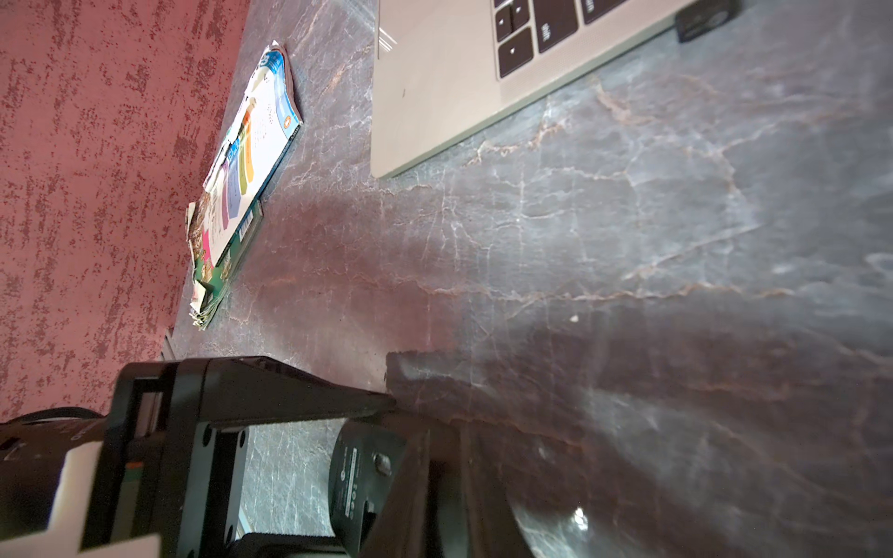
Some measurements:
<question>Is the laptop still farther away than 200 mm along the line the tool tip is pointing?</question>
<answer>No.</answer>
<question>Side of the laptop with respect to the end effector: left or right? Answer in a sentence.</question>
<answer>In this image, the laptop sits on the gripper's right.</answer>
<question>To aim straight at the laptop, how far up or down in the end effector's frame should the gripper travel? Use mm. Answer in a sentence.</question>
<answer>Viewed through the wrist-mounted camera, the laptop is displaced vertically from the gripper's boresight by 107 mm up.</answer>
